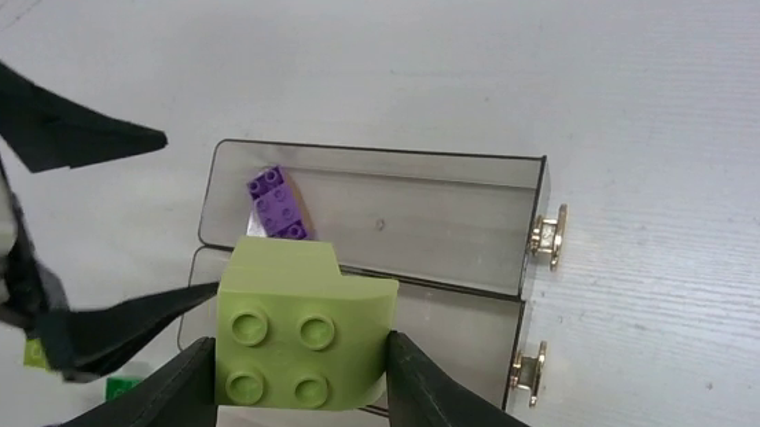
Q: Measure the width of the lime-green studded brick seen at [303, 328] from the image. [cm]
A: about 4.4 cm
